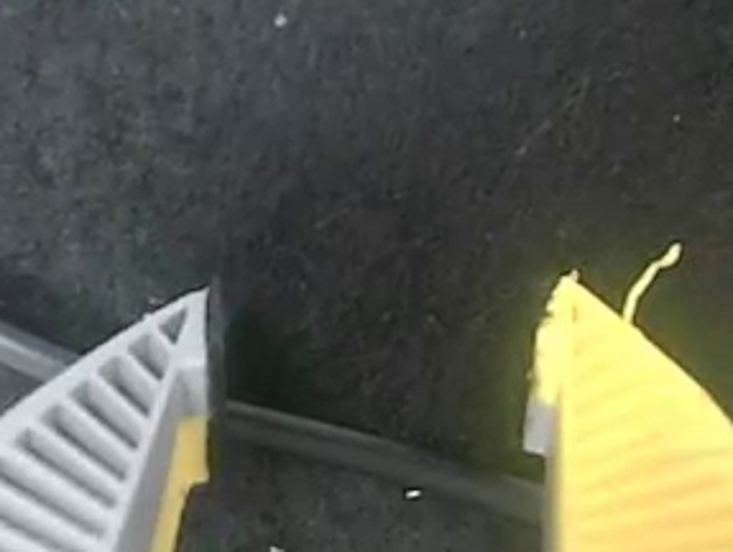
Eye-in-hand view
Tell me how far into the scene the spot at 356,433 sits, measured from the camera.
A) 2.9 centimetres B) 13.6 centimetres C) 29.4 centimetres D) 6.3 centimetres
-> B)
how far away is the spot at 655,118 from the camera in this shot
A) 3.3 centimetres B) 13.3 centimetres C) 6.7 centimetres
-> B)
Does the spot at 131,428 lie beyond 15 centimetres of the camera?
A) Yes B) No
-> B)
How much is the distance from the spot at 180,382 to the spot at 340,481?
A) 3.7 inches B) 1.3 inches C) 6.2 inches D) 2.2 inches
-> B)
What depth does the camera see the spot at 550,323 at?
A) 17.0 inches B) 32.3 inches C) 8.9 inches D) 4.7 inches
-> D)
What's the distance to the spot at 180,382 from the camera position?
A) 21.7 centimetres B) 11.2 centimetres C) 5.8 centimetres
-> B)
